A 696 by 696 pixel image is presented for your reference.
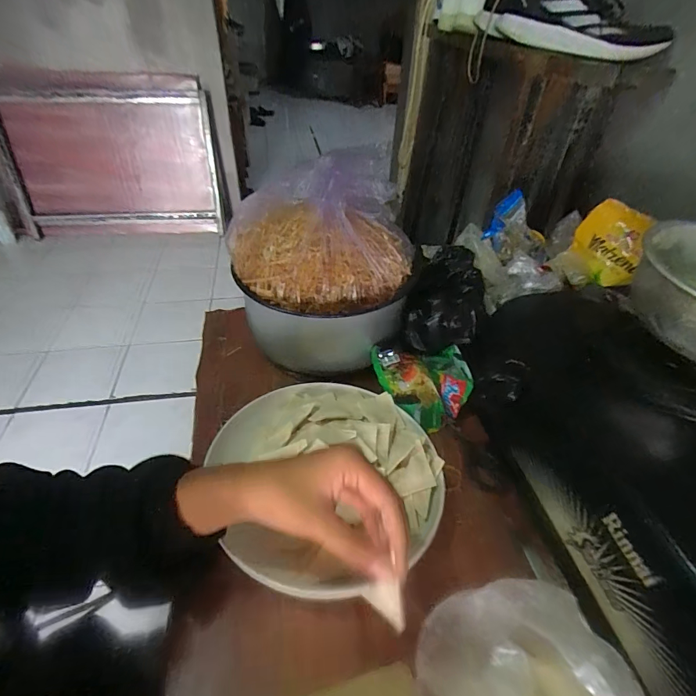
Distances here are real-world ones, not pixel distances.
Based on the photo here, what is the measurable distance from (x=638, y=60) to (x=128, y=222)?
2.335 m

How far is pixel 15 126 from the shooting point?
195.2cm

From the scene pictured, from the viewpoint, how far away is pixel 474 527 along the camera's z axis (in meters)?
0.388

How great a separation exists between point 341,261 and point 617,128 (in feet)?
2.647

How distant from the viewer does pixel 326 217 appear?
1.474 ft

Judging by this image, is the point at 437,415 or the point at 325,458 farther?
the point at 437,415

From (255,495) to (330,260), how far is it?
0.269m

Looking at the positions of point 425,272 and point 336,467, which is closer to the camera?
point 336,467

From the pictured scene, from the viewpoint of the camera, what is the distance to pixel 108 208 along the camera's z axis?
2186 mm

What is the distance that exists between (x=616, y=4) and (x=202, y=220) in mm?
1994

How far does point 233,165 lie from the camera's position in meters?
2.077

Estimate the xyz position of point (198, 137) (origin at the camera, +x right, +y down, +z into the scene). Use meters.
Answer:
(-0.740, -1.046, 2.041)

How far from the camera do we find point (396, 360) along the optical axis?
47.0cm

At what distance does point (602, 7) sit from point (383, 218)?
0.688m

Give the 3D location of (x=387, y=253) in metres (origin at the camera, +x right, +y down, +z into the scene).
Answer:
(0.045, -0.110, 0.476)

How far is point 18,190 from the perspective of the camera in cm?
201.7

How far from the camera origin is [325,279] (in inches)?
17.63

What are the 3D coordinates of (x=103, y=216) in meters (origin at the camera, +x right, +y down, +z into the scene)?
(-1.331, -0.715, 2.234)

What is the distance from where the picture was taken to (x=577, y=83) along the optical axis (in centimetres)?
76.3

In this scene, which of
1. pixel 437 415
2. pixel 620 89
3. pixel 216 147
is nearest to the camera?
pixel 437 415

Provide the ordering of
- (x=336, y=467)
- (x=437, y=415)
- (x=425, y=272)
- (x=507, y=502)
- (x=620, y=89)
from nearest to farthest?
(x=336, y=467), (x=507, y=502), (x=437, y=415), (x=425, y=272), (x=620, y=89)

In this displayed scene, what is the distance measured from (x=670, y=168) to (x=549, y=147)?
1.115 ft

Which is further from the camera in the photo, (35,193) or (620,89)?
(35,193)
